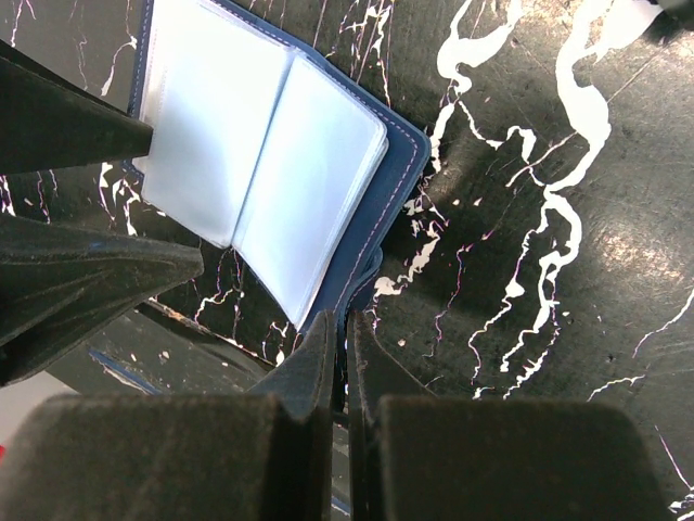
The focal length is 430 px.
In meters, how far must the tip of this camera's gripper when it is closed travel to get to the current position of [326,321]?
0.020

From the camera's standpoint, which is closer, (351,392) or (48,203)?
(351,392)

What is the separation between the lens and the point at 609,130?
0.465 feet

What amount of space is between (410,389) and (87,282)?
12.0cm

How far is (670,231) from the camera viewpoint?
0.145m

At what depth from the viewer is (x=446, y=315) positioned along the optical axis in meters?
0.192

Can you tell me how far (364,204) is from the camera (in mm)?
150

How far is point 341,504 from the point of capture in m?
0.108

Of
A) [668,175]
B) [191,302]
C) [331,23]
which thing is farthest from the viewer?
[191,302]

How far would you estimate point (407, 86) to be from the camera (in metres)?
0.163

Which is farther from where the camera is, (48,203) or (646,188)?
(48,203)

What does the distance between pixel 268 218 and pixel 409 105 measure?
7.3 centimetres

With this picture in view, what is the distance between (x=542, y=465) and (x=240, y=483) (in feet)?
0.070

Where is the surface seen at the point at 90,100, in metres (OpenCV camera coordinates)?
(-0.109, -0.070, 0.179)

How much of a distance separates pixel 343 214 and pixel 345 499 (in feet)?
0.295

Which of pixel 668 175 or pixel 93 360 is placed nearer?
pixel 668 175

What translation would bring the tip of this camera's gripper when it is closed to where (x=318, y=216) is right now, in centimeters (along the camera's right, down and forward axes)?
(-1.0, -3.8, 1.1)

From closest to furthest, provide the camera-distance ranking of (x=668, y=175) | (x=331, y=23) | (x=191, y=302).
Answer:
(x=668, y=175) < (x=331, y=23) < (x=191, y=302)

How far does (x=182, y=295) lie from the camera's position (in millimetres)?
260

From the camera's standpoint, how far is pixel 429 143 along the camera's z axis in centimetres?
15.8

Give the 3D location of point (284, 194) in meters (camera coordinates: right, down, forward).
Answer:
(-0.025, -0.028, 0.172)

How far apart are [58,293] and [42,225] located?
0.99 inches

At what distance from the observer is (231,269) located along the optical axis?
0.235 meters

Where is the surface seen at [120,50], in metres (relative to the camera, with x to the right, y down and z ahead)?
(-0.114, -0.108, 0.212)

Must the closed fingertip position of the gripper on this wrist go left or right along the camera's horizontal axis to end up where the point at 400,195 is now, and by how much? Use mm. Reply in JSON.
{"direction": "right", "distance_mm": 20}

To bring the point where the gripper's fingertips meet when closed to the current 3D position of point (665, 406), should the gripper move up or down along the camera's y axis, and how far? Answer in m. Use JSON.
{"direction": "down", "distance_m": 0.036}

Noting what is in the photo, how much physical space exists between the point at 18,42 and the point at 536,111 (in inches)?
10.92
